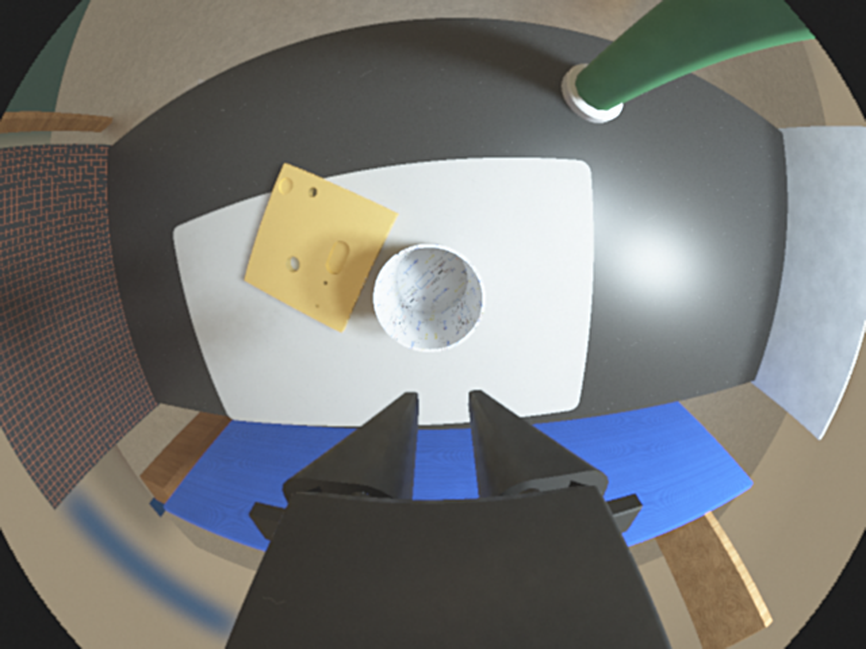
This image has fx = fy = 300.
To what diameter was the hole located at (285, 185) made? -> 0.023 m.
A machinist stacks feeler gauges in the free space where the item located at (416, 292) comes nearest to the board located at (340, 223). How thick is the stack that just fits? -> 0.029 m.
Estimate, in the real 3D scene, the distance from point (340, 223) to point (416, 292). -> 0.137 m.
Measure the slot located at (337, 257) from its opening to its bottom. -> 0.011 m.
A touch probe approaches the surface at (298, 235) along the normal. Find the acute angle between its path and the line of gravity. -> 0 deg.
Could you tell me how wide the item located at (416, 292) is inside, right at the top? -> 0.108 m.
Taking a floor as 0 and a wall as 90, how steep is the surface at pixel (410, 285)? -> 0 deg.
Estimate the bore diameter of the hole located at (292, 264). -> 0.023 m.
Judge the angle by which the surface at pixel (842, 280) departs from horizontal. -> 90 deg.
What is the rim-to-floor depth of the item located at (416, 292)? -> 0.103 m.
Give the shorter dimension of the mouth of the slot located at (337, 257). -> 0.025 m.
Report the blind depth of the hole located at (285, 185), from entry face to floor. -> 0.005 m.
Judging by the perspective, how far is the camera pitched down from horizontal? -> 70 deg.
